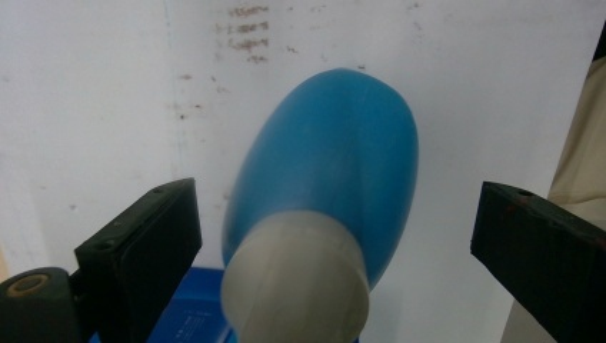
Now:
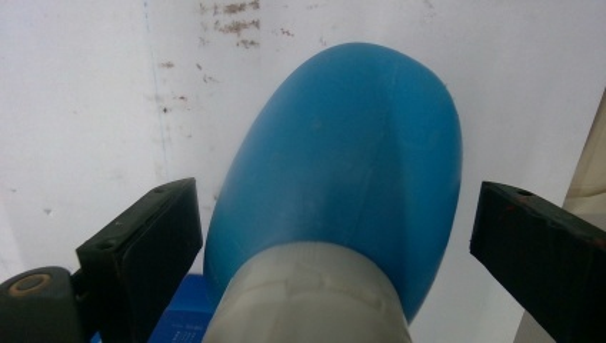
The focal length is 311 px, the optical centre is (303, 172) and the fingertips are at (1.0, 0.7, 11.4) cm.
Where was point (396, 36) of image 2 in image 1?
[389, 54]
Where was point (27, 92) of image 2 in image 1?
[60, 99]
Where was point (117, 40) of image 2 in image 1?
[142, 55]
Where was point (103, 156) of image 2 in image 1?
[125, 158]
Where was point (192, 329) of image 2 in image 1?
[202, 315]
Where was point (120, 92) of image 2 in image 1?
[143, 100]
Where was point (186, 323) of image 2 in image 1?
[196, 310]
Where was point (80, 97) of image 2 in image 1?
[107, 105]
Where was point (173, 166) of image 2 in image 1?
[188, 167]
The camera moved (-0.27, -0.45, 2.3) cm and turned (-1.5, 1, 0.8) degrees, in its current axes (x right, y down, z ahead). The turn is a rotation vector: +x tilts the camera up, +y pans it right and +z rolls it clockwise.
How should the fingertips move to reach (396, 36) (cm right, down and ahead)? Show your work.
In image 1: (389, 54)
Lens distortion: small
With the camera's turn undone = (389, 54) rotated by (1.5, -1, -0.8) degrees = (382, 44)
Parallax in x = 382 - 396 = -14 px
Pixels from centre = 382 - 303 = 79 px
Depth = (focal length * move right - pixels from centre * move ahead) / parallax = (311 * (-0.27) - 79 * 2.3) / (-14) = (-83.97 - 181.7) / (-14) = -265.67 / (-14) = 19.0 cm
Right of the camera = (x - centre x) * depth / focal length = (396 - 303) * 19.0 / 311 = 5.7 cm
Down from the camera = (y - centre y) * depth / focal length = (36 - 172) * 19.0 / 311 = -8.3 cm
Offset = (right, down, depth) - fingertips = (5.7, -8.3, 19.0) - (1.0, 0.7, 11.4) = (4.7, -9.0, 7.6) cm
Would the fingertips close on that exact spot? no
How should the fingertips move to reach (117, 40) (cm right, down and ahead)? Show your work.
In image 1: (142, 55)
Lens distortion: small
With the camera's turn undone = (142, 55) rotated by (1.5, -1, -0.8) degrees = (132, 47)
Parallax in x = 132 - 117 = 15 px
Pixels from centre = 132 - 303 = -171 px
Depth = (focal length * move right - pixels from centre * move ahead) / parallax = (311 * (-0.27) - (-171) * 2.3) / 15 = (-83.97 - (-393.3)) / 15 = 309.33 / 15 = 20.6 cm
Right of the camera = (x - centre x) * depth / focal length = (117 - 303) * 20.6 / 311 = -12.3 cm
Down from the camera = (y - centre y) * depth / focal length = (40 - 172) * 20.6 / 311 = -8.7 cm
Offset = (right, down, depth) - fingertips = (-12.3, -8.7, 20.6) - (1.0, 0.7, 11.4) = (-13.3, -9.4, 9.2) cm
Would the fingertips close on that exact spot? no
